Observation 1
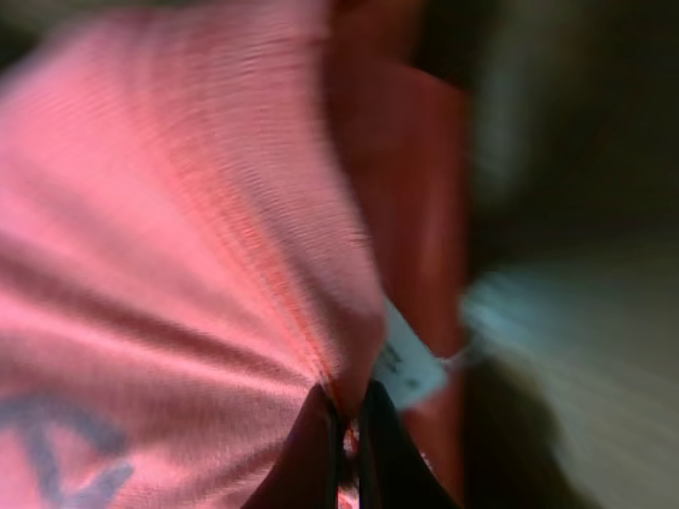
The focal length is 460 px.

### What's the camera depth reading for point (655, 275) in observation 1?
Approximately 9.0 cm.

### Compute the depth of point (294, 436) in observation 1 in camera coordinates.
Approximately 7.1 cm.

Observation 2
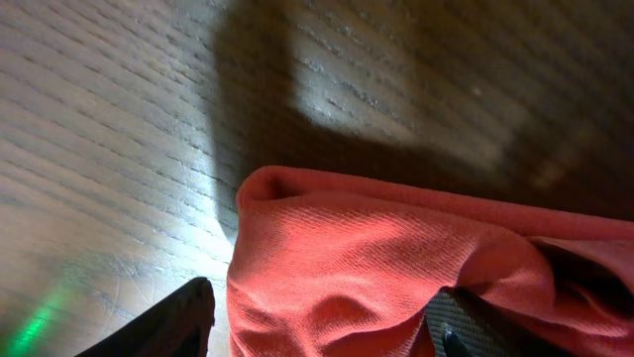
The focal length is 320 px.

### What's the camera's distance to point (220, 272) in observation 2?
Approximately 11.6 cm.

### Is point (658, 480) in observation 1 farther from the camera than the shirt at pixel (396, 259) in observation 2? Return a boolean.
True

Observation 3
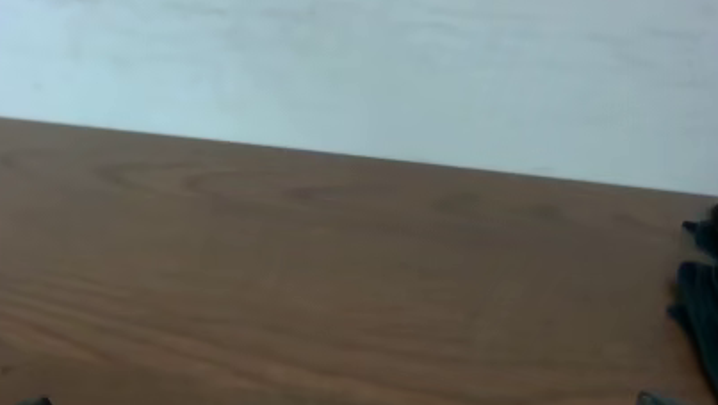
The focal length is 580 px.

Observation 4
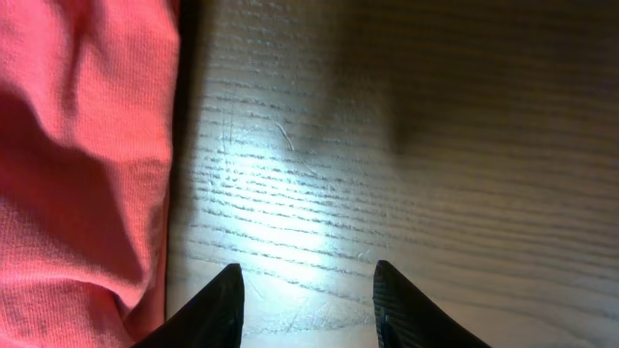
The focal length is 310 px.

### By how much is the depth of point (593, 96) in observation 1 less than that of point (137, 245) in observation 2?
2.8 cm.

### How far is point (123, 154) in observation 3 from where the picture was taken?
Approximately 59.5 cm.

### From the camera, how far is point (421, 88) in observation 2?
Approximately 6.8 cm.

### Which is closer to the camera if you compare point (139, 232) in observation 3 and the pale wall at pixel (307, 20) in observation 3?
Point (139, 232) in observation 3.

